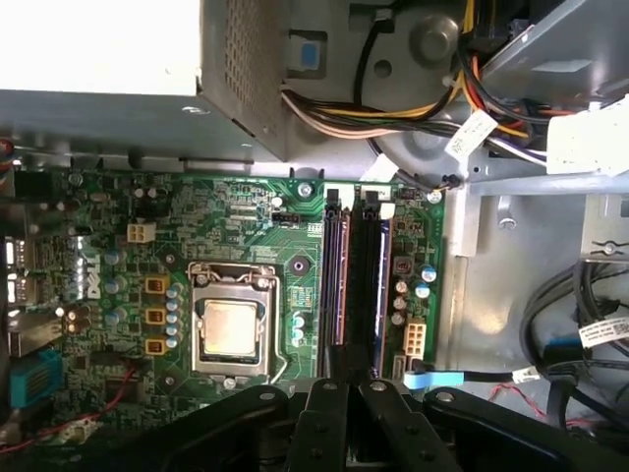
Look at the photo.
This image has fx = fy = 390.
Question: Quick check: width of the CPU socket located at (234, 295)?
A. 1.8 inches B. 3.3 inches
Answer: A.

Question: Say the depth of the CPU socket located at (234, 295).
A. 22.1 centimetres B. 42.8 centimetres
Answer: A.

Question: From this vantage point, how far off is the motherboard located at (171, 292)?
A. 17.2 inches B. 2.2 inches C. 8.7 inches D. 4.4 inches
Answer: C.

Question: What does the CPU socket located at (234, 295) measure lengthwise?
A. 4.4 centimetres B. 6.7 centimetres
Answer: B.

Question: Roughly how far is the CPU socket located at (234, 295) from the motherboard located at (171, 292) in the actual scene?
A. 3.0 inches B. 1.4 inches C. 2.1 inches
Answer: B.

